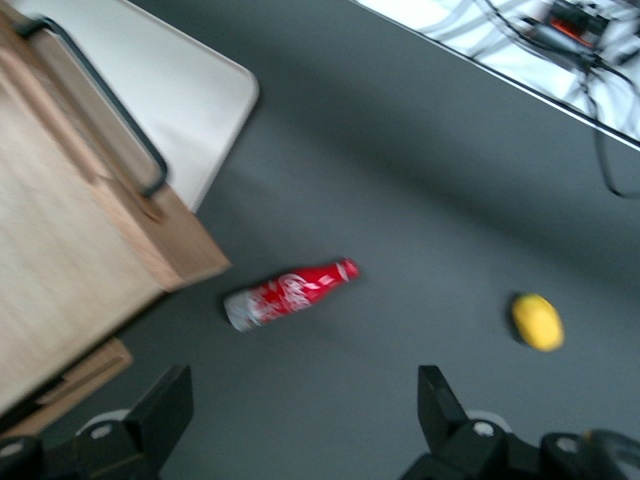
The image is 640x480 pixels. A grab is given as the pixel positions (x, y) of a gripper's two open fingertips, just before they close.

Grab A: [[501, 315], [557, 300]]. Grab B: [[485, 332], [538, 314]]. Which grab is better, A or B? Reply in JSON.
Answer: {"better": "A", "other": "finger_hits_object"}

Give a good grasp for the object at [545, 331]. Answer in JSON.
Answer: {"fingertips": [[511, 335], [554, 304]]}

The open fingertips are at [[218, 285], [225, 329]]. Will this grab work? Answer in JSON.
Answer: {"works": false, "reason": "slips"}

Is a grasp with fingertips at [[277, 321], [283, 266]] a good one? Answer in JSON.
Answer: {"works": true}

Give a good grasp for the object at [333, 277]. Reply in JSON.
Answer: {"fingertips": [[284, 267], [302, 312]]}

